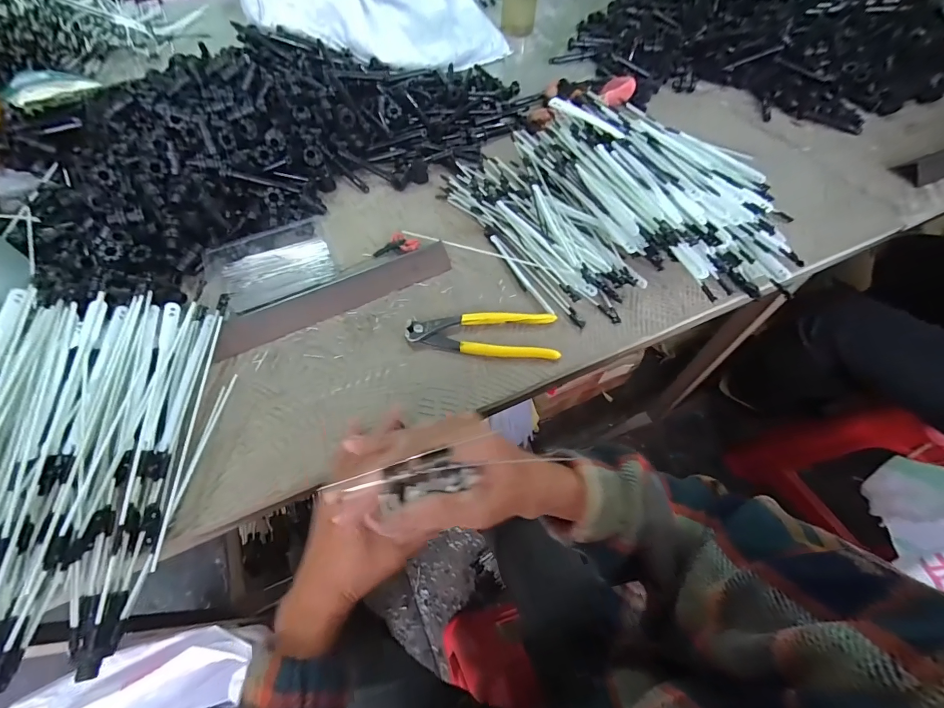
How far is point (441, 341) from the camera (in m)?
0.422
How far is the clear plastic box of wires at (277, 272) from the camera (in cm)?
48.2
